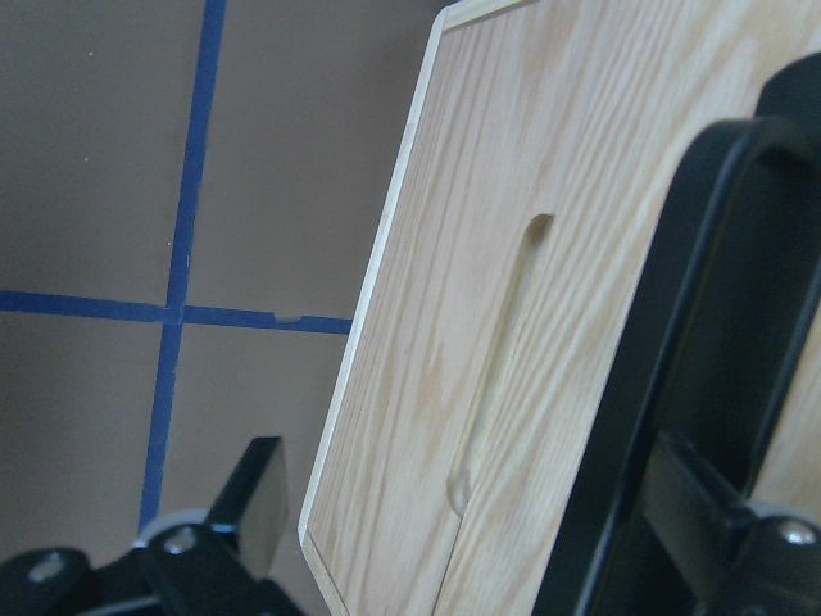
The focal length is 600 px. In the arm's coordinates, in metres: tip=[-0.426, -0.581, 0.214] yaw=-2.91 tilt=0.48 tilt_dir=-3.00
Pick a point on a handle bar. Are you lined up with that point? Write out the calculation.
Handle bar: at (667, 384)
Spot straight below the gripper: (277, 293)
Offset right in the image ≈ 0.030 m
Offset up in the image ≈ 0.027 m (measured parallel to the ground, though from here the point appears below the landing spot)
Image right, in the arm's axes = (cos(yaw), sin(yaw)) = (cos(-2.91), sin(-2.91)) = (-0.973, -0.230)
Image up, in the arm's axes = (-sin(yaw), cos(yaw)) = (0.230, -0.973)
Move = offset right × image right + offset up × image up = 0.030 × (-0.973, -0.230) + 0.027 × (0.230, -0.973) = (-0.023, -0.033) m
Target = tip + move = (-0.426, -0.581) + (-0.023, -0.033) = (-0.449, -0.614) m
Distance to move = √((-0.023)² + (-0.033)²) = 0.040 m
Lined up (within 0.02 m)? 0.040 ≥ 0.02, so no
